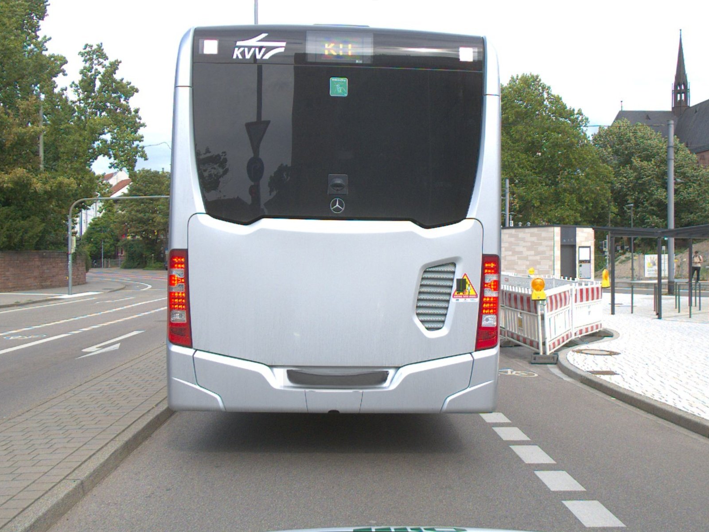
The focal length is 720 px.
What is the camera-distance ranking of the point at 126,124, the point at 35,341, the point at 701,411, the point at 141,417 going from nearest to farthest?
1. the point at 141,417
2. the point at 701,411
3. the point at 35,341
4. the point at 126,124

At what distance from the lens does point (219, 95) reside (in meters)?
5.23

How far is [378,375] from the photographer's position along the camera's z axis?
5.18 metres

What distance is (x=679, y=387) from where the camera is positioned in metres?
8.44

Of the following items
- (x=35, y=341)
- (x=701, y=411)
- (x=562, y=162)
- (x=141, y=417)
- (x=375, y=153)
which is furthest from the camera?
(x=562, y=162)

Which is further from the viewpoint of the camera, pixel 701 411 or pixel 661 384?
pixel 661 384

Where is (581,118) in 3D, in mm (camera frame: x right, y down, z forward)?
(24373, -15088, 76180)

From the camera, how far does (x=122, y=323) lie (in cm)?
1992

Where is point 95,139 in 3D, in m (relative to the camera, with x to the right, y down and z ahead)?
(-16.44, -7.64, 45.87)

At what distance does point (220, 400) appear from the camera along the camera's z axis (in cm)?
514

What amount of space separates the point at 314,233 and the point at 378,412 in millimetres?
1317

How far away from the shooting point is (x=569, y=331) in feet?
42.0

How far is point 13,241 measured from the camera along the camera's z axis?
138ft

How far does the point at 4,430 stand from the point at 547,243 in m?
25.3

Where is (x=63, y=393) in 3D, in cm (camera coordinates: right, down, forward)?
(-319, 133, 792)

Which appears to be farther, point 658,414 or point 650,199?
point 650,199

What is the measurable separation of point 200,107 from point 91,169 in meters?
45.5

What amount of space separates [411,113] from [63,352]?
10065 mm

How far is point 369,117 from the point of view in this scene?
5.17 m

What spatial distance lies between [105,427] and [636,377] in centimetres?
644

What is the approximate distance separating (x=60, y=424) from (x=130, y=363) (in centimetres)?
400

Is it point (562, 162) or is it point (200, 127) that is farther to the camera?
point (562, 162)

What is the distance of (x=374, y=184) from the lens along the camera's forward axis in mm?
5135
